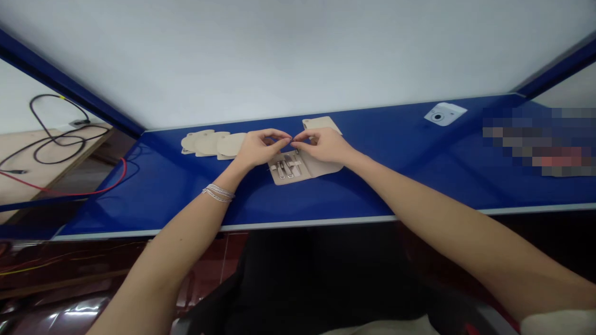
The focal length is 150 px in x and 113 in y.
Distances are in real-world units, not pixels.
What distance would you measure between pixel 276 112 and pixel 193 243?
23.17 inches

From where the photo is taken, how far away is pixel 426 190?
0.230 meters

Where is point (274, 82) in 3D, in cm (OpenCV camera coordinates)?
(-9.9, -45.8, 60.7)

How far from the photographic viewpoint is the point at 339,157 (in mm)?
268

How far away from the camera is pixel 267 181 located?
0.300m

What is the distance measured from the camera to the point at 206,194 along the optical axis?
0.732 feet

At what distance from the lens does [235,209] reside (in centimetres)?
26.4

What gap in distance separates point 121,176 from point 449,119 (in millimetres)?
776

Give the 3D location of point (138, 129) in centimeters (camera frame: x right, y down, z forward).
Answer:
(-49.4, -15.8, 41.4)

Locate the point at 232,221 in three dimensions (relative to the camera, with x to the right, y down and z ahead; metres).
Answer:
(-0.116, 0.127, 0.250)

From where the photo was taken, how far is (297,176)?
305 mm

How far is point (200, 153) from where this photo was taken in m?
0.351

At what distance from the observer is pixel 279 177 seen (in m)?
0.304

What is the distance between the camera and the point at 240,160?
25.2 centimetres
